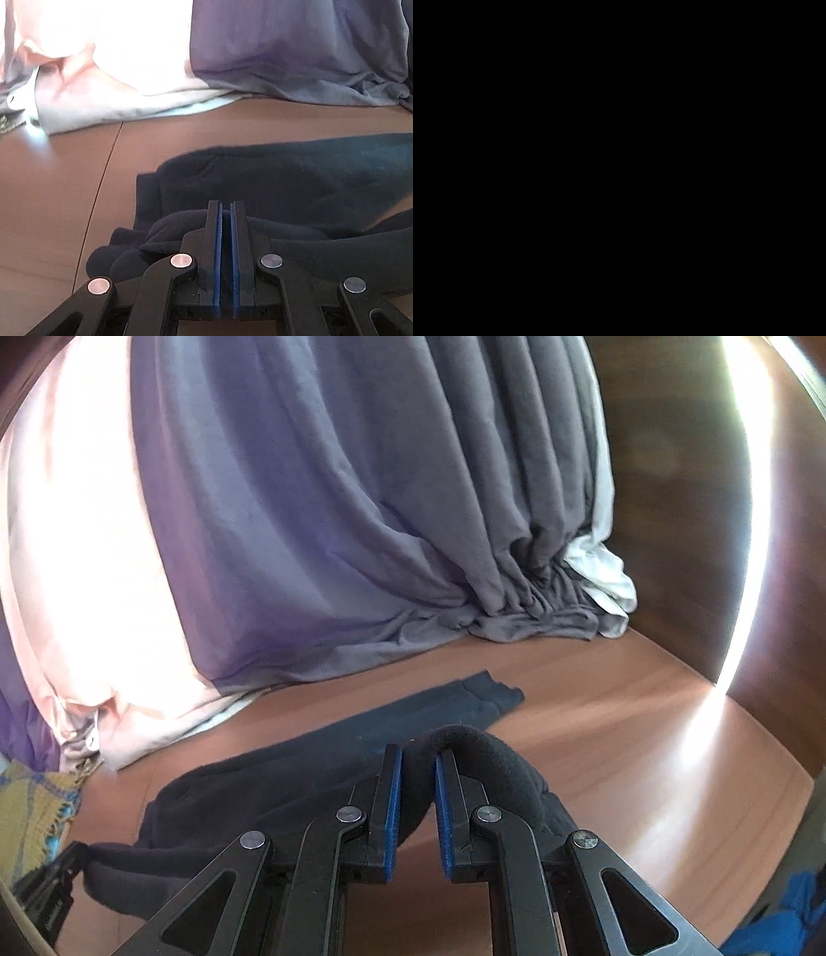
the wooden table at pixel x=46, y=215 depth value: 12 in
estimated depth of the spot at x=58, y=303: 9 in
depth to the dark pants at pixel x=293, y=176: 13 in
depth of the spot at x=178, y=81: 20 in
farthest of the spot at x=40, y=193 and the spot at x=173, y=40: the spot at x=173, y=40
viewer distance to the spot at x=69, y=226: 12 in
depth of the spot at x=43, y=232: 12 in
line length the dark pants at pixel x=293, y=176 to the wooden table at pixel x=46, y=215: 13 in
